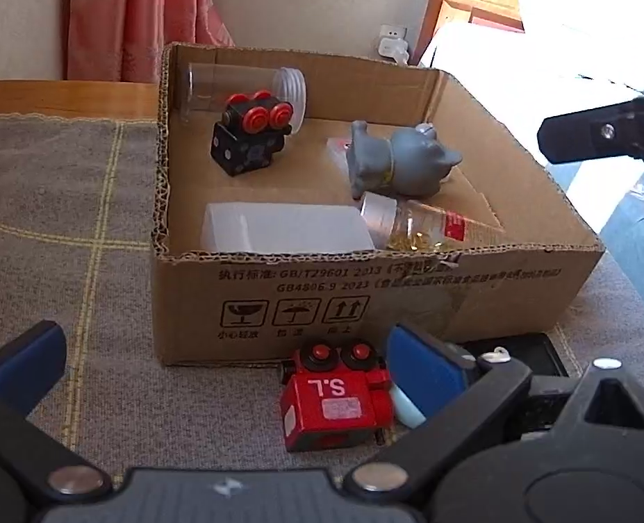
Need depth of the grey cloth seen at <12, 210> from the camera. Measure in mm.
286 millimetres.
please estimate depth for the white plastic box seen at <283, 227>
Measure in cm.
25.7 centimetres.
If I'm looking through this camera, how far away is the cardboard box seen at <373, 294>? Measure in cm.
24.1 centimetres.
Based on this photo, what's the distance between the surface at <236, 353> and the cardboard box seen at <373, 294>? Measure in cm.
7.2 centimetres.
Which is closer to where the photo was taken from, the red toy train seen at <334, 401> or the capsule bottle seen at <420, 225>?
The red toy train.
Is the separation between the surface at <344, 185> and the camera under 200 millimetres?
No.
